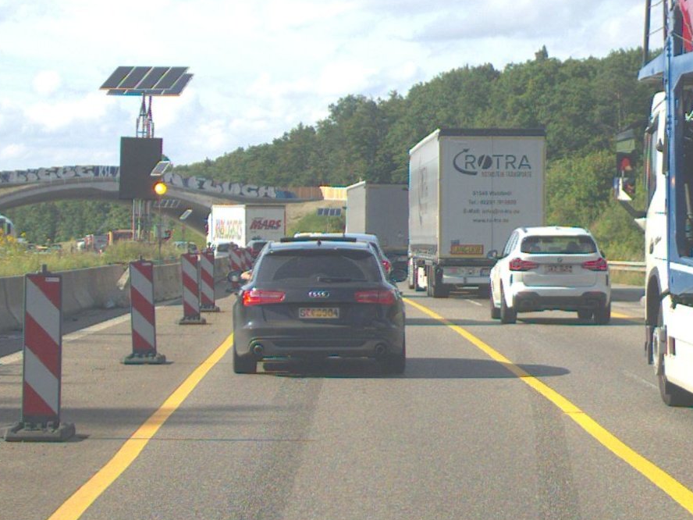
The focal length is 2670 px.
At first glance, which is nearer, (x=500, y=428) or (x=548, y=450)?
(x=548, y=450)

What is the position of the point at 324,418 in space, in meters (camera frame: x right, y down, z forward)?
(-0.18, 1.28, 21.67)

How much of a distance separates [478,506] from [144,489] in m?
2.01

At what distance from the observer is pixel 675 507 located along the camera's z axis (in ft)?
49.3

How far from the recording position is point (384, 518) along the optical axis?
14.3 meters

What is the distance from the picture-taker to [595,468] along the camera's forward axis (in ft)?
57.1

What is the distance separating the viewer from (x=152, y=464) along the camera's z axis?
689 inches

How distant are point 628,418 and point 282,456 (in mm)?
4759

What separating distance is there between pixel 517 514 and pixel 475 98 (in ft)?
160

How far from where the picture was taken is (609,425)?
827 inches

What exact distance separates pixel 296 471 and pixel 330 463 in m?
0.68

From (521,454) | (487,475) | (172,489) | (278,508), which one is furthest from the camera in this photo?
(521,454)

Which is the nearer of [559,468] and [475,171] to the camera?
[559,468]

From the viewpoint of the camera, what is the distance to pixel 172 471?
1689 centimetres

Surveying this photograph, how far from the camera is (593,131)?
62.9 m

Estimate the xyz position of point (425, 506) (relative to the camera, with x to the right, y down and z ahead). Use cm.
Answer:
(44, 137, 1502)

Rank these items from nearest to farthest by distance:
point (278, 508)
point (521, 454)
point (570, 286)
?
1. point (278, 508)
2. point (521, 454)
3. point (570, 286)

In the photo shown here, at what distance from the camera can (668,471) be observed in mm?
17151

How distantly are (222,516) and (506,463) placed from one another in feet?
12.7

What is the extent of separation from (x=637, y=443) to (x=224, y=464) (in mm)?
3463

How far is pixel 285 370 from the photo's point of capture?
28.3 metres

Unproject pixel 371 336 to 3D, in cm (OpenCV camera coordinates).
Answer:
(26, 79, 2762)
